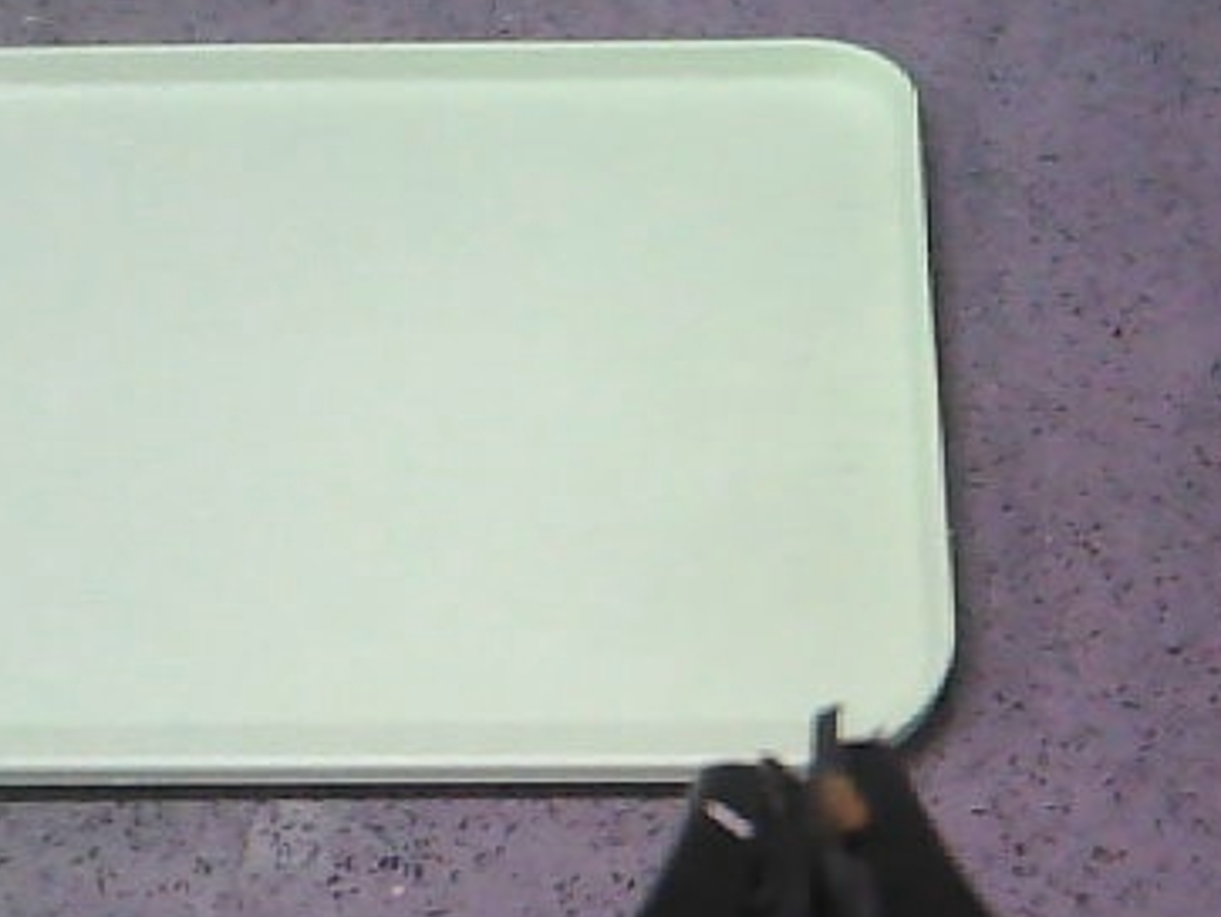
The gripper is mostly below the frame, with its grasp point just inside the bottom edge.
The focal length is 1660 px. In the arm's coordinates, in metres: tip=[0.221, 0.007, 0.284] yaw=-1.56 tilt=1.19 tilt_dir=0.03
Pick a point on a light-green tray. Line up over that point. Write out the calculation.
Light-green tray: at (247, 416)
Going straight down, the gripper lands: below the image
Offset right in the image ≈ -0.142 m
Offset up in the image ≈ 0.235 m
Image right, in the arm's axes = (cos(yaw), sin(yaw)) = (cos(-1.56), sin(-1.56)) = (0.011, -1.000)
Image up, in the arm's axes = (-sin(yaw), cos(yaw)) = (1.000, 0.011)
Move = offset right * image right + offset up * image up = -0.142 * (0.011, -1.000) + 0.235 * (1.000, 0.011) = (0.233, 0.145) m
Goal = tip + move = (0.221, 0.007) + (0.233, 0.145) = (0.454, 0.152) m
Distance to move = sqrt(0.233^2 + 0.145^2) = 0.274 m
Lined up before moving (within 0.02 m)? 0.274 >= 0.02, so no
